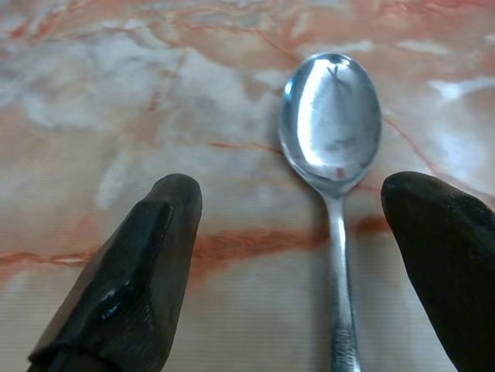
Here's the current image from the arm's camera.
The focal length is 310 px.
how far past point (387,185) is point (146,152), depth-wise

Around 49 millimeters deeper.

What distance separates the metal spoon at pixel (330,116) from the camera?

The depth is 125 millimeters.

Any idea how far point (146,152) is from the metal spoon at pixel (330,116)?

The distance is about 82 millimeters.

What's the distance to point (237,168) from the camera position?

It's about 131 millimeters away.

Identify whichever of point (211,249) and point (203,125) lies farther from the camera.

I'd go with point (203,125).

